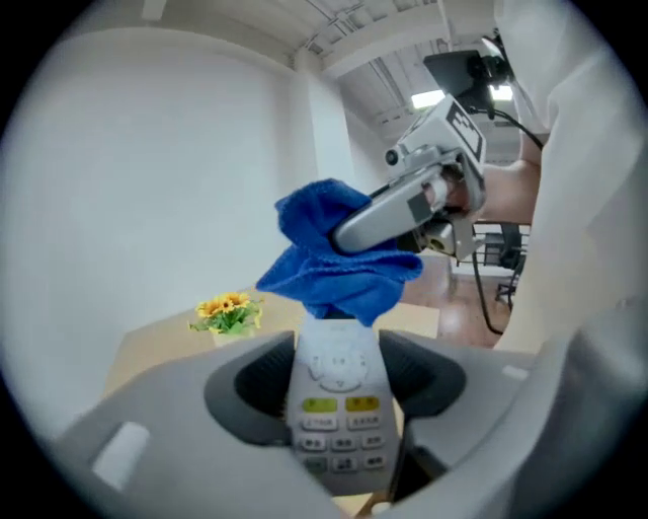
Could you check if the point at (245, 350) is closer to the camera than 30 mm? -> No
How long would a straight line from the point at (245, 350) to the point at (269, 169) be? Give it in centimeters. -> It's about 103.1 cm.
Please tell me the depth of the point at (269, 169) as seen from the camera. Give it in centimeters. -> Looks like 85.7 cm.
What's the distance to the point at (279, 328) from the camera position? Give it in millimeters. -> The depth is 423 mm.
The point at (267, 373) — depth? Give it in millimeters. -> Roughly 71 mm from the viewpoint.
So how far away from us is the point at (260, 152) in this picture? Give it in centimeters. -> It's roughly 79.6 cm from the lens.
